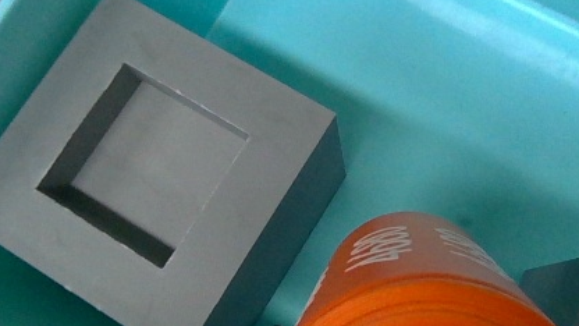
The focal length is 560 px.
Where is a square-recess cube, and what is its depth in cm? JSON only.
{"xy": [163, 177], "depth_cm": 18.6}
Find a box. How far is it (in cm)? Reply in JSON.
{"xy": [553, 66], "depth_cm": 25.8}
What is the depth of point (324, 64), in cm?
26.1
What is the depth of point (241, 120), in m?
0.18
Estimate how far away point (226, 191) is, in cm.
17.2
